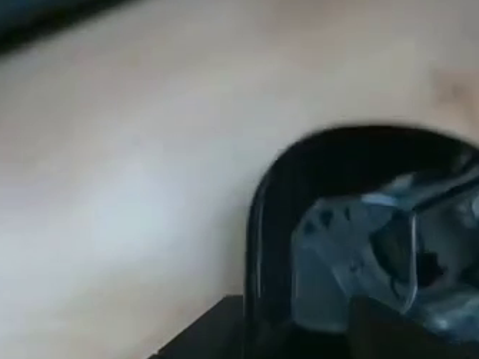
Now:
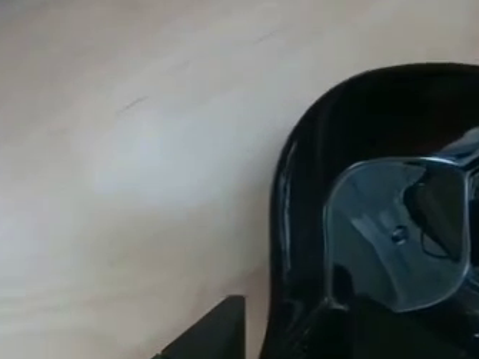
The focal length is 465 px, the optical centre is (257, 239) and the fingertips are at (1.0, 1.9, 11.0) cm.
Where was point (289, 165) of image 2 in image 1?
[261, 199]
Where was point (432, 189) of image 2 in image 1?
[382, 225]
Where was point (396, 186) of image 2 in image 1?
[352, 222]
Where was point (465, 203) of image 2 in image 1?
[412, 236]
